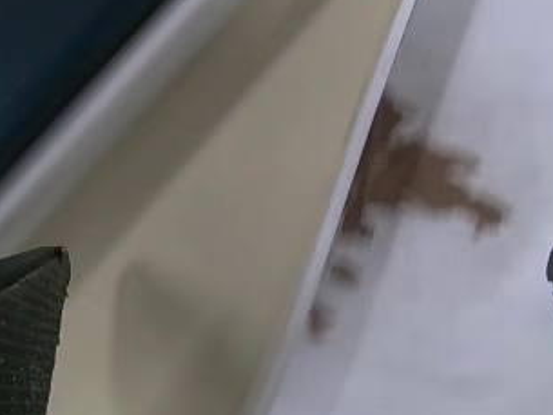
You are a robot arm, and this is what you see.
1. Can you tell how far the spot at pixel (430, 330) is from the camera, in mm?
134 mm or so.
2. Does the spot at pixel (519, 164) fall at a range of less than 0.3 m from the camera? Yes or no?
Yes.
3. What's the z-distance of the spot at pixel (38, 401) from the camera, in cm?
Maybe 8.8 cm.
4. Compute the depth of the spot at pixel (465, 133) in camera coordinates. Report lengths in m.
I'd say 0.142 m.
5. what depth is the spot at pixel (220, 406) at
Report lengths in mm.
I'd estimate 129 mm.
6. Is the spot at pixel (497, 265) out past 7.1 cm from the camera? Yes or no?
Yes.
